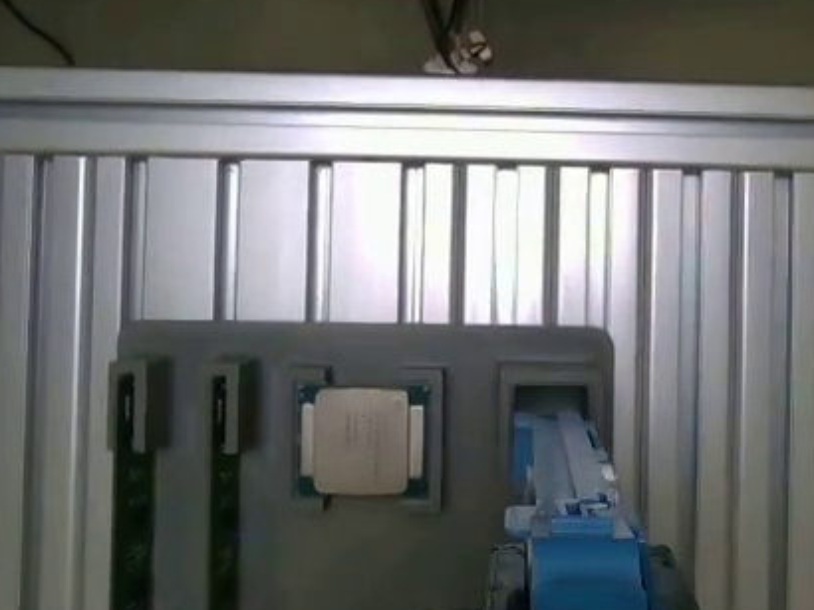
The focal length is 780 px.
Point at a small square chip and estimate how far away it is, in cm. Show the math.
Pixel: (364, 442)
Edge pixels: (298, 441), (423, 441)
Size in pixels = 423 - 298 = 125 px
Actual size ≈ 4.9 cm
Depth = focal length * actual size / size in pixels = 780 * 4.9 / 125 = 30.6 cm
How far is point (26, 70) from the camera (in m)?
0.328
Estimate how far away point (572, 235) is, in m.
0.333
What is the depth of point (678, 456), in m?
0.331
